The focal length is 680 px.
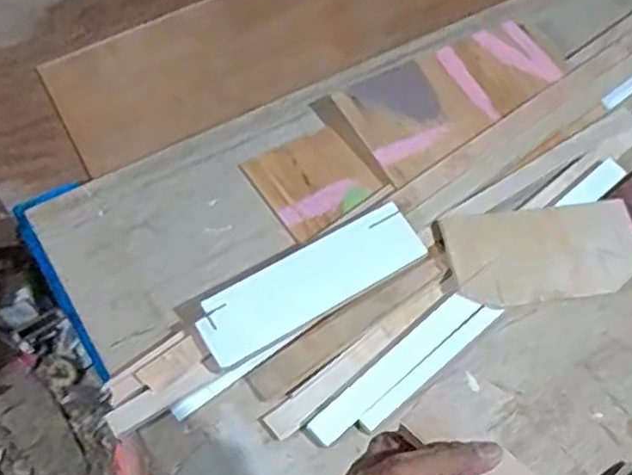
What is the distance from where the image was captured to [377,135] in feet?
3.058

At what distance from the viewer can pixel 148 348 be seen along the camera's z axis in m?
0.803

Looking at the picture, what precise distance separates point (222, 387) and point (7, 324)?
978 millimetres

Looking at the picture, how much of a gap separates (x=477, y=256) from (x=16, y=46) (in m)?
0.915

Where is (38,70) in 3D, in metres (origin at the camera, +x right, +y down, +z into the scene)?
(-0.501, -0.301, 1.298)

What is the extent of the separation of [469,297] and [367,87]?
1.121 feet

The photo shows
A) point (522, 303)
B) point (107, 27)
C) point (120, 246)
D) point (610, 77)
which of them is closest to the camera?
point (522, 303)

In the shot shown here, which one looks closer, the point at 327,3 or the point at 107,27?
the point at 107,27

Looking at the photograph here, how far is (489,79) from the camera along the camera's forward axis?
0.982 metres

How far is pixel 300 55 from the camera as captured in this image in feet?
4.936

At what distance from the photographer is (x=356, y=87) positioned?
96.5cm

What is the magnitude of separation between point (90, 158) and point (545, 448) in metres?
1.062

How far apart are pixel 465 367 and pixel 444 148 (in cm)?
30.7

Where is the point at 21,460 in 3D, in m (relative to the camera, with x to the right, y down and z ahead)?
(-0.635, 0.484, 1.501)

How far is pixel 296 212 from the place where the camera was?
0.903 meters

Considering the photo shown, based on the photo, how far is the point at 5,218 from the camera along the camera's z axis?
1.457m

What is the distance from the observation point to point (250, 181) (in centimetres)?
93.4

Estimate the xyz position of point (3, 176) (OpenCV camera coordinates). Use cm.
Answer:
(-61.1, -11.7, 139.6)

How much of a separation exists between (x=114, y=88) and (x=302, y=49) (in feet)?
1.307

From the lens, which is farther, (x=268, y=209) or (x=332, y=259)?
(x=268, y=209)

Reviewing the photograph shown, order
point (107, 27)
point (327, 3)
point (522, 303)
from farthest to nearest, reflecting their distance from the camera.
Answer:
point (327, 3)
point (107, 27)
point (522, 303)

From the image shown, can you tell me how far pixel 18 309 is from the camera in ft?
5.148

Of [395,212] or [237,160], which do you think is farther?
[237,160]
